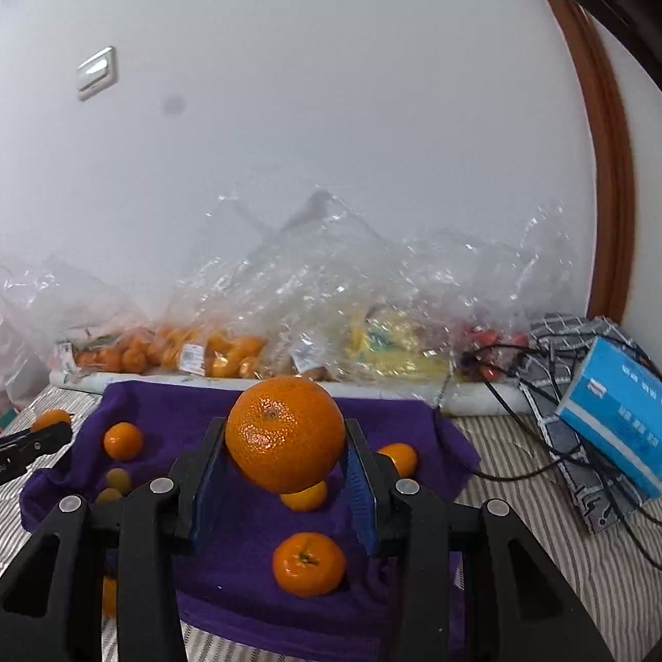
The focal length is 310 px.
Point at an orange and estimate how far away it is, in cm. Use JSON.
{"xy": [285, 423], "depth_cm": 9.4}
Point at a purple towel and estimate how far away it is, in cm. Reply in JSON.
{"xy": [228, 594], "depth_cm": 15.7}
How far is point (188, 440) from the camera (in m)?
0.30
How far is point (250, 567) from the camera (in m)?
0.18
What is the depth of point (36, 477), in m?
0.21
